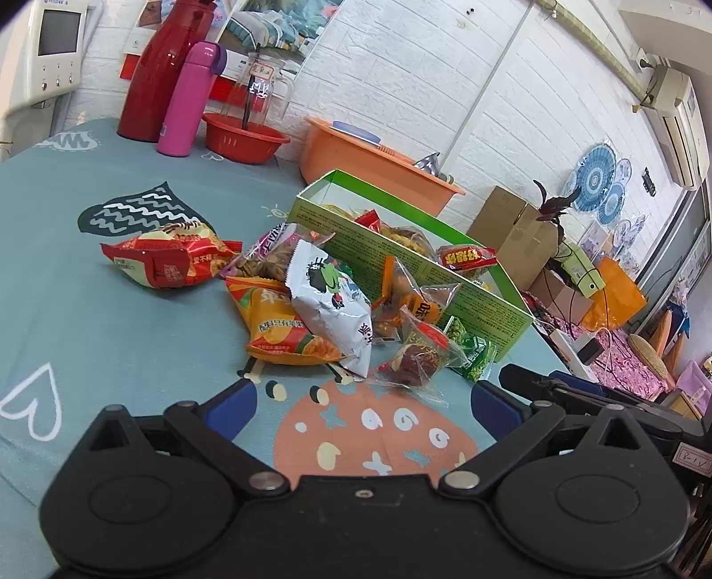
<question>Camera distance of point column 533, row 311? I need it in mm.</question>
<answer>It's about 879 mm away.</answer>
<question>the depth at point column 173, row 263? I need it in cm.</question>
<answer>Point column 173, row 263 sits about 18.3 cm away.</answer>
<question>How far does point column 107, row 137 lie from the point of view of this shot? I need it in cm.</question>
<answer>Approximately 38.5 cm.</answer>
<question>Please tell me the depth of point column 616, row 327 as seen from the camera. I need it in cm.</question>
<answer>Roughly 111.2 cm.</answer>
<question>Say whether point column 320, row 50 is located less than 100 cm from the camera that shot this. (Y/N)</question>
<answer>Y</answer>
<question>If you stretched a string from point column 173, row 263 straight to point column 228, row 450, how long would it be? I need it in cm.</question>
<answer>15.8 cm</answer>
